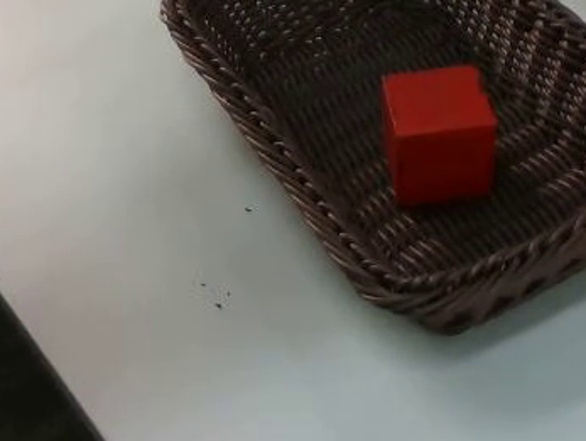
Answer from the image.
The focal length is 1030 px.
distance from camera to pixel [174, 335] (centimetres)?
50.0 centimetres

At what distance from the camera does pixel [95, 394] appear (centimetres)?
48.0 centimetres

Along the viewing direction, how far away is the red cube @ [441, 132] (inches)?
19.6 inches

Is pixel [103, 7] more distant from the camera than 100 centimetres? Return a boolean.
false

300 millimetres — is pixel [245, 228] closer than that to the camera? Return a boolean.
false

